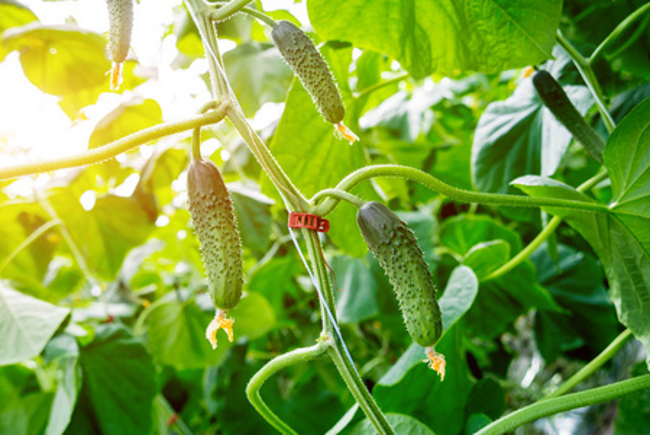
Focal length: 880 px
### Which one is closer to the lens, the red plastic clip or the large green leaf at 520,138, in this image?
the red plastic clip

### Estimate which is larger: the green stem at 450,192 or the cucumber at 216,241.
the green stem

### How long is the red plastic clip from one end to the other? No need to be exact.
approx. 1 in

